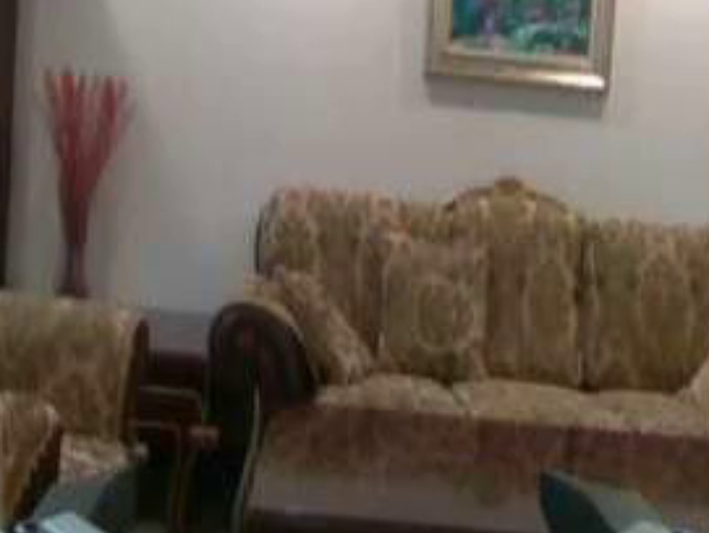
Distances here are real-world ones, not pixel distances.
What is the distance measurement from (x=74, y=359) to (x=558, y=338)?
1936 millimetres

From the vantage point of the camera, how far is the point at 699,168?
12.253ft

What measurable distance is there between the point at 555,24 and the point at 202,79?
1530mm

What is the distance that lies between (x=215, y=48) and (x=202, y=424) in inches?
53.87

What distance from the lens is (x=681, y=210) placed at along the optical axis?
3.742 metres

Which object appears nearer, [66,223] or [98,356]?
[98,356]

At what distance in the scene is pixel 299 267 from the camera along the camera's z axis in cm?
334.9

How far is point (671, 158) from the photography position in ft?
12.235

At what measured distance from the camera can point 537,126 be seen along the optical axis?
370.2 cm

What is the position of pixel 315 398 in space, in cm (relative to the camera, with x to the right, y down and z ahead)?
(-13.5, 31.5, 277.8)

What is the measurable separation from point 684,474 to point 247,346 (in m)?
1.325

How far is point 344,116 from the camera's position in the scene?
12.003 ft

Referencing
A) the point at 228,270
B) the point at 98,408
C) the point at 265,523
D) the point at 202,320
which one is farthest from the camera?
the point at 228,270

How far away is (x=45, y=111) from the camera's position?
3600mm

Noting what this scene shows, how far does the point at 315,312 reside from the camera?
2927 mm

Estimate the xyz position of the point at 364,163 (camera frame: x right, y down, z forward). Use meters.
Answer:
(0.035, -0.344, 3.673)

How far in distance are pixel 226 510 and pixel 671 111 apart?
89.56 inches

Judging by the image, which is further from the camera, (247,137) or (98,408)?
(247,137)

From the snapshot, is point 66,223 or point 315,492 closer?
point 315,492

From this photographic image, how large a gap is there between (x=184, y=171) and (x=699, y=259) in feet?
6.959

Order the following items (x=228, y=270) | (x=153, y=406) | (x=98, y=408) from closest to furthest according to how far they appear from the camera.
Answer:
(x=98, y=408)
(x=153, y=406)
(x=228, y=270)

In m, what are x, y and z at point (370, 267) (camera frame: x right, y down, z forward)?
(0.052, -0.005, 3.352)

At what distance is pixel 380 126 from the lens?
3669 millimetres
